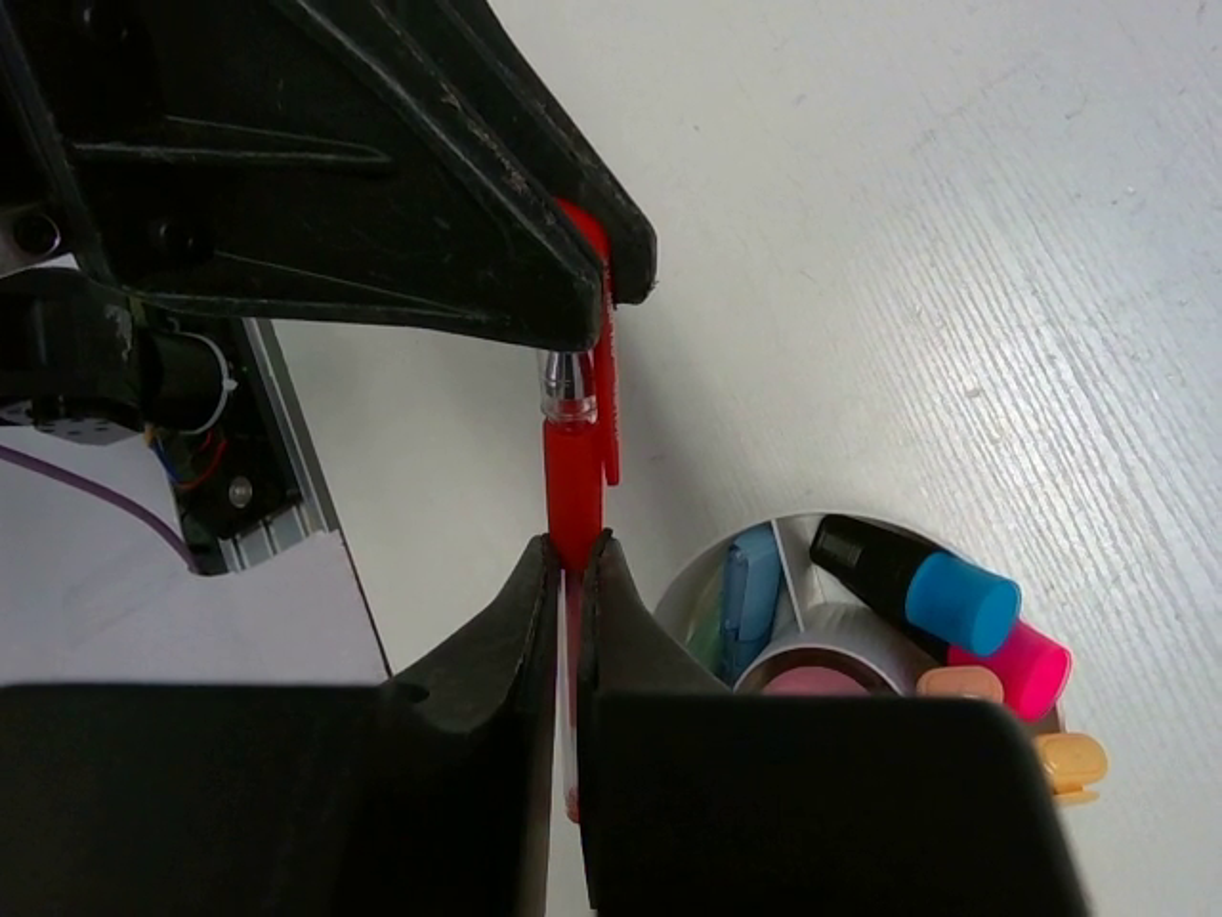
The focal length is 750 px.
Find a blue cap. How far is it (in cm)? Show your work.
Pixel: (961, 602)
Edge pixels: (911, 582), (1012, 625)
Span in the image = sqrt((1012 - 911)^2 + (625 - 582)^2) = 110 px
Real span: about 3.5 cm
Distance = focal length * real span / span in the image = 750 * 3.5 / 110 = 23.9 cm
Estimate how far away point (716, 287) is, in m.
0.380
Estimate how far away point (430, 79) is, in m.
0.097
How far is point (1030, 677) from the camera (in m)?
0.223
